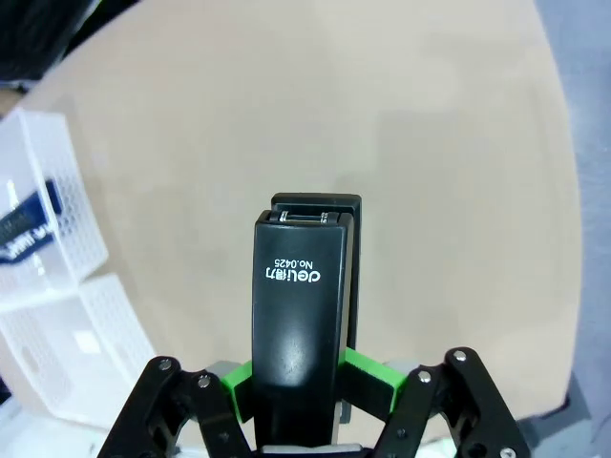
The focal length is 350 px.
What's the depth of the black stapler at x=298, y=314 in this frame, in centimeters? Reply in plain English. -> The distance between the lens and the black stapler at x=298, y=314 is 10.2 centimeters.
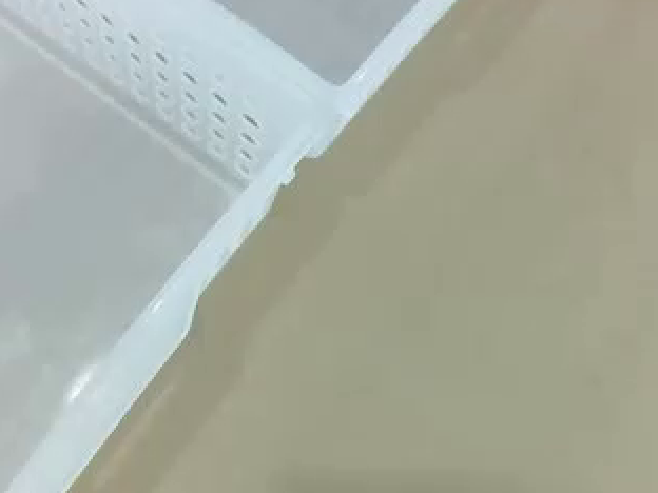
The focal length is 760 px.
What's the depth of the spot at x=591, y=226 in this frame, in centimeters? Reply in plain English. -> The distance between the lens and the spot at x=591, y=226 is 28.6 centimeters.
